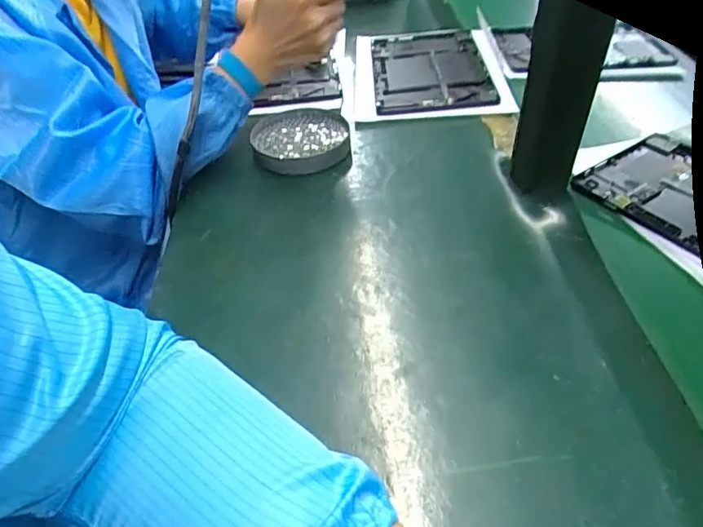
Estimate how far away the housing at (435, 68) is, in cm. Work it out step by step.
Edges: (373, 79), (487, 69)
Physical size ~ 16.0 cm
Size in pixels = sqrt((487 - 373)**2 + (79 - 69)**2) = 114 px
Focal length ~ 550 px
Depth = focal length * physical size / size in pixels = 550 * 16.0 / 114 = 77.2 cm
